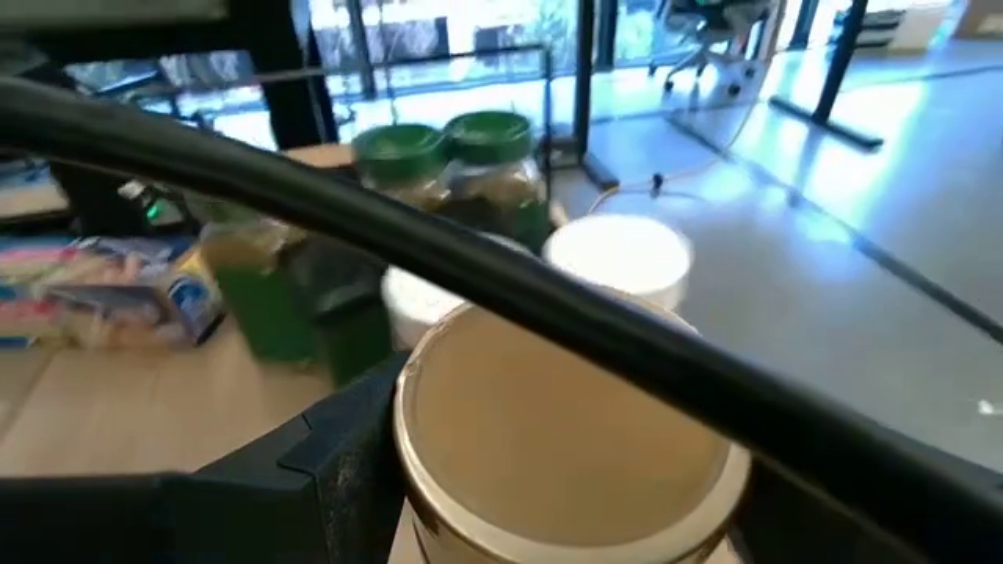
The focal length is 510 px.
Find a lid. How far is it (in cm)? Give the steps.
Location: (489, 135)
Opposite edges: (448, 137), (532, 137)
Apparent size = 532 - 448 = 84 px
True size ≈ 4.0 cm
Distance = focal length × true size / apparent size = 510 × 4.0 / 84 = 24.3 cm
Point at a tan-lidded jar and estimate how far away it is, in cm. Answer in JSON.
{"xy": [566, 472], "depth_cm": 7.9}
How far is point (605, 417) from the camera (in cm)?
8.5
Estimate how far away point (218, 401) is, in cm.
31.2
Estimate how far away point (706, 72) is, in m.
3.258
